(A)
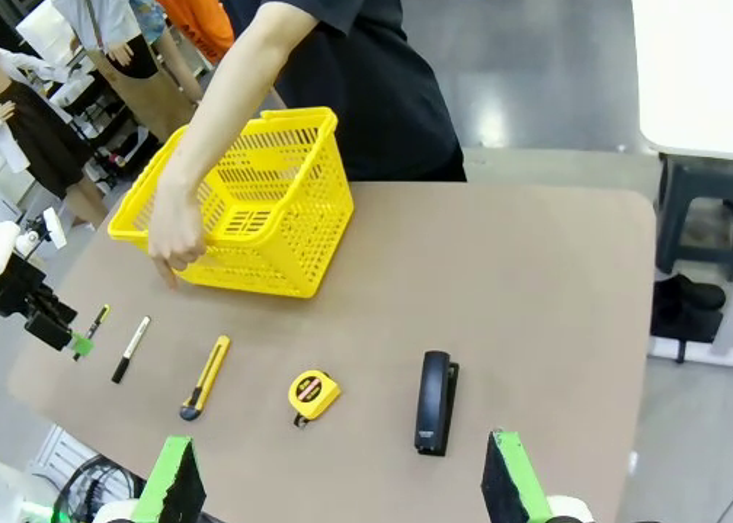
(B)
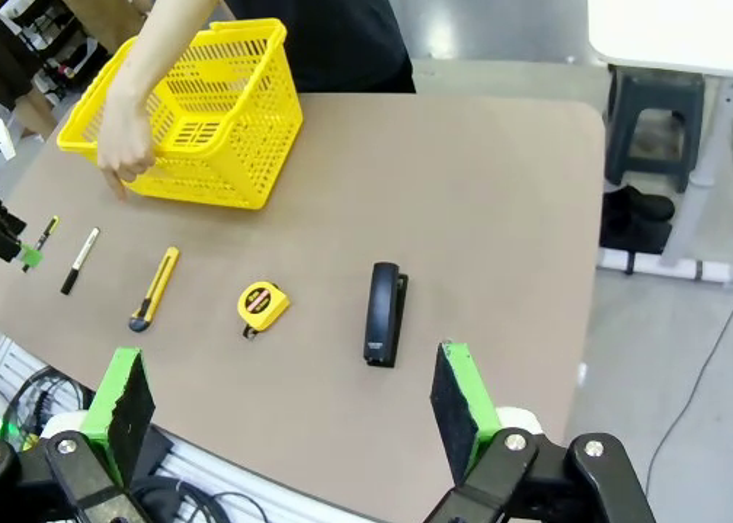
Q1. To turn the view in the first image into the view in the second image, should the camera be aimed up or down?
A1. Down

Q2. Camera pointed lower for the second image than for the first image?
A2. Yes

